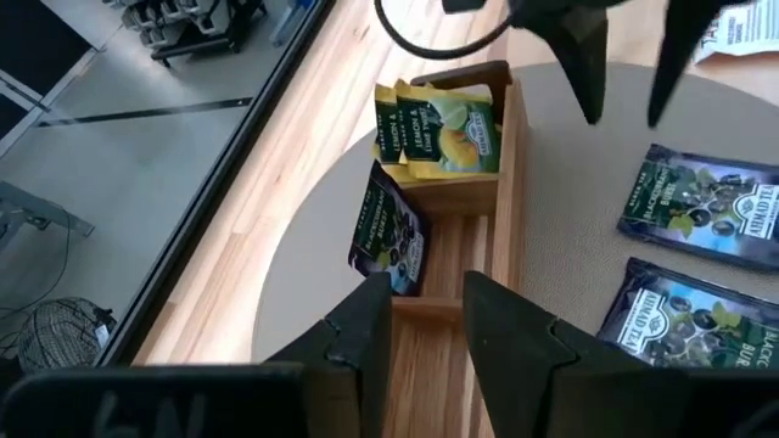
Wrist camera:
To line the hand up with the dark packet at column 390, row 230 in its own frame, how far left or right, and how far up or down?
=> left: 0.012 metres / down: 0.027 metres
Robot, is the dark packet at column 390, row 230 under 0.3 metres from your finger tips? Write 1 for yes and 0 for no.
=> 1
